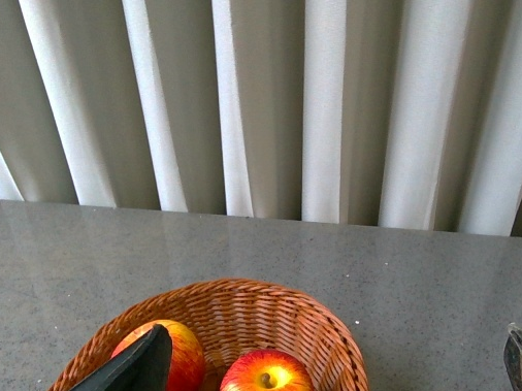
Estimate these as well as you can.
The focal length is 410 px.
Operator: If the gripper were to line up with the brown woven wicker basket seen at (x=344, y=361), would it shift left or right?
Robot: right
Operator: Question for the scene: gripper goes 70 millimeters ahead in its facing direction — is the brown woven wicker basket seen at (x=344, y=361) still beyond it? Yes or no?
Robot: yes
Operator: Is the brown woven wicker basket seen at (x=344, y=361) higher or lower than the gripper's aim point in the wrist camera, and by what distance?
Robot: down 169 millimeters
